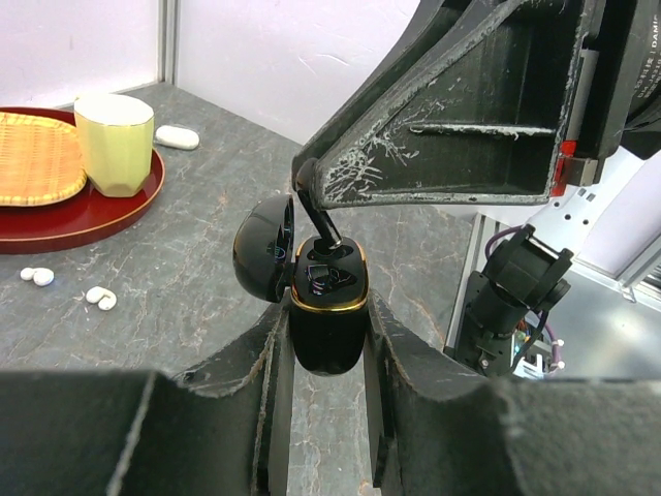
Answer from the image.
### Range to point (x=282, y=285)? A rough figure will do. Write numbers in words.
five inches

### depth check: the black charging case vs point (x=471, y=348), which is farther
point (x=471, y=348)

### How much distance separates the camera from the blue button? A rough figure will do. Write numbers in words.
can't see any blue button

